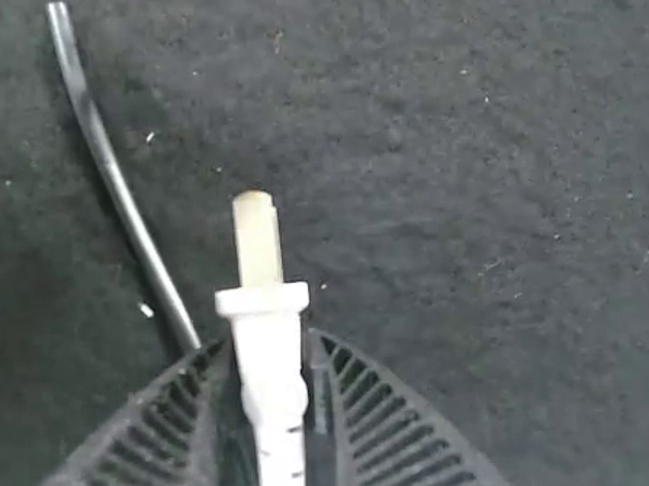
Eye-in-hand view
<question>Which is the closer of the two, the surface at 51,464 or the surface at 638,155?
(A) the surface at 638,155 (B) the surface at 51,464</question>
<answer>(B)</answer>
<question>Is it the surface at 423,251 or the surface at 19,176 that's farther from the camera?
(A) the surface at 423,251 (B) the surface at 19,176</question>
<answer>(A)</answer>
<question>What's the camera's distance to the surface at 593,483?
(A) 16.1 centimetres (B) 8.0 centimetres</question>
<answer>(A)</answer>
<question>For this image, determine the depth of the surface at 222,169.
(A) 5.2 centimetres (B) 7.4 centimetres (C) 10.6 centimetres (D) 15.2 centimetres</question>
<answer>(D)</answer>
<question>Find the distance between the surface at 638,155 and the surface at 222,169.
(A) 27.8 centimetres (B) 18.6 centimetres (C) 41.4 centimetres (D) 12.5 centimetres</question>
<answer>(D)</answer>
